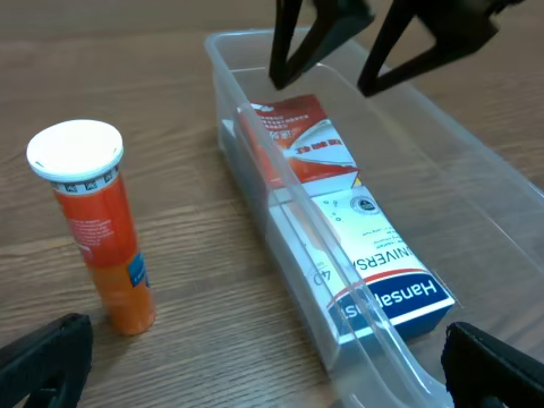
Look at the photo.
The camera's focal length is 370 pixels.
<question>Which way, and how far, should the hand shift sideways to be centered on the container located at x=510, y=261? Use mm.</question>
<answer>Right by 196 mm</answer>
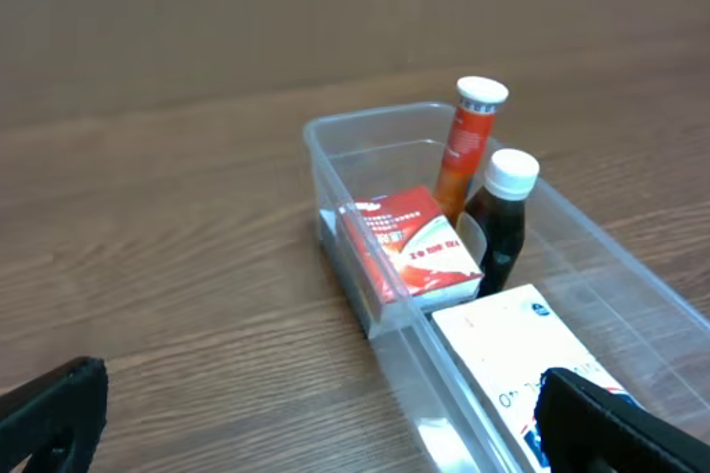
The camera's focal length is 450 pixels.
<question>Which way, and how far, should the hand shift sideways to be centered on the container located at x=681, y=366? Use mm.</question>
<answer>Right by 191 mm</answer>
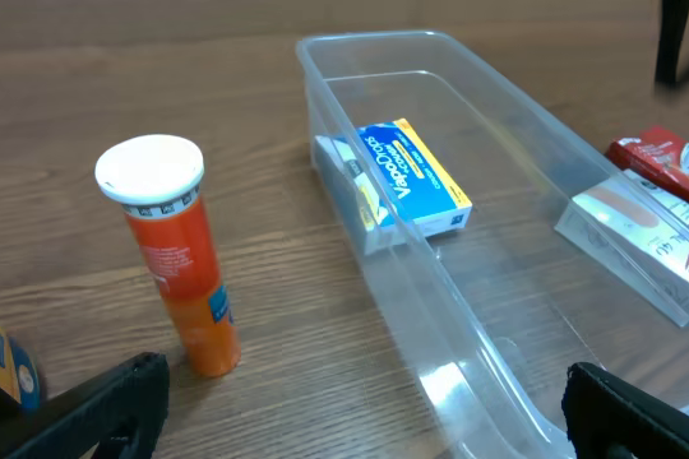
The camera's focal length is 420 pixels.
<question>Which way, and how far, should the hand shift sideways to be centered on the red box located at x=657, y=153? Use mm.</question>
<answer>Right by 262 mm</answer>
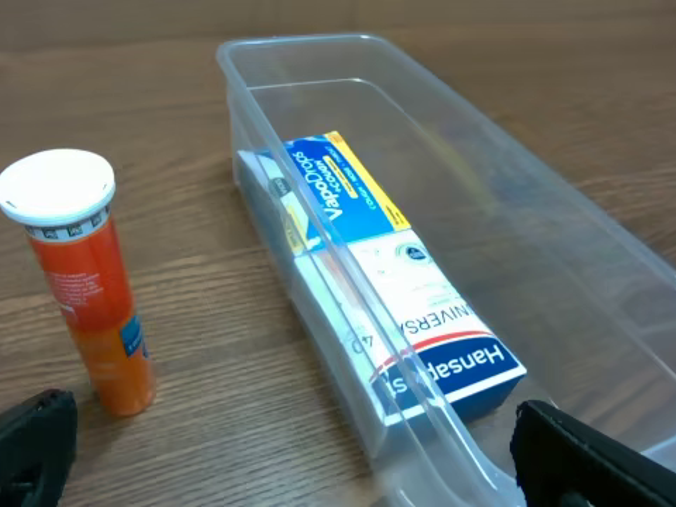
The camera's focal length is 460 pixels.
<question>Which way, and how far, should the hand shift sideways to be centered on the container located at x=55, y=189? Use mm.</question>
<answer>Left by 70 mm</answer>
